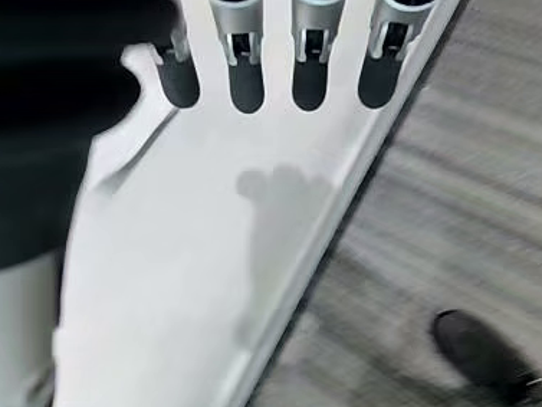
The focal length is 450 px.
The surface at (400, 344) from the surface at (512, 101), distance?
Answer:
Just about 33.2 cm.
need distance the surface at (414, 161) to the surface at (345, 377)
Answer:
They're about 28.2 cm apart.
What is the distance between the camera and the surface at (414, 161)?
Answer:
About 58.2 cm from the camera.
